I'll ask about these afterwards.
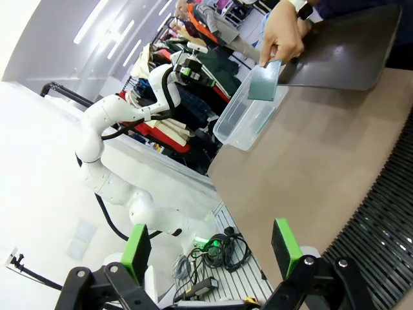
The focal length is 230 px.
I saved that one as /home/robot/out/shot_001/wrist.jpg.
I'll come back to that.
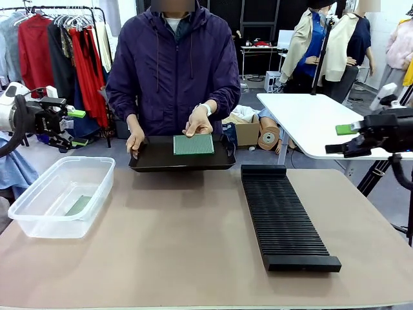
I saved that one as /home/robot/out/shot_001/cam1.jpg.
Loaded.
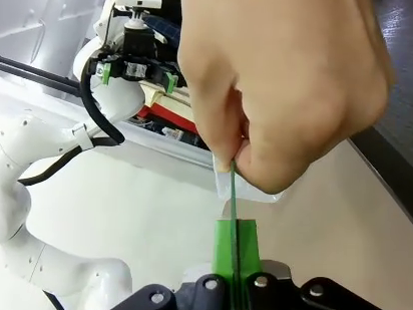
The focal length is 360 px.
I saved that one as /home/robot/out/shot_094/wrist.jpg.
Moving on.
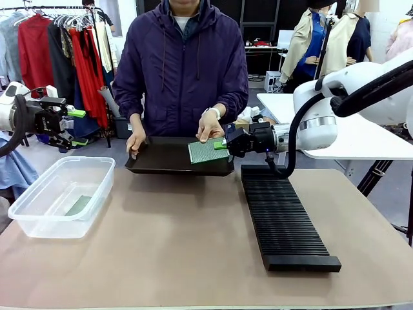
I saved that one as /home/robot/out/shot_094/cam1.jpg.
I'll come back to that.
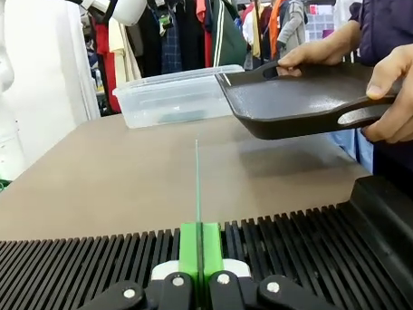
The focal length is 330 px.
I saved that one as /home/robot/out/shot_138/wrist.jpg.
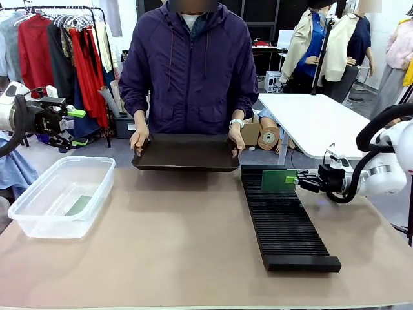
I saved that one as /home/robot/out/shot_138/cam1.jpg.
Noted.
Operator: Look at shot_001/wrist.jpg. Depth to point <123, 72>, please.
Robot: 6.26 m
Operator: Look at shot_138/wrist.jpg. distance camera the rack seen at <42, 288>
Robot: 0.23 m
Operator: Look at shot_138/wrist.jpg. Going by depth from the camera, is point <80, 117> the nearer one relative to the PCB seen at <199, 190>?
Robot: No
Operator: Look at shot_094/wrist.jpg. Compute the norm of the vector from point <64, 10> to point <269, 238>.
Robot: 4.58 m
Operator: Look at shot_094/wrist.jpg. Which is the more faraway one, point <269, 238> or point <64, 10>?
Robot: Point <64, 10>
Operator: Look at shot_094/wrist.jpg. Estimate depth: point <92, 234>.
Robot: 1.95 m
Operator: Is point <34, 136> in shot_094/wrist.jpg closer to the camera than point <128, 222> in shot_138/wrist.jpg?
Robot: No
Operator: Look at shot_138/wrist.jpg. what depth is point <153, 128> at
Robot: 0.78 m
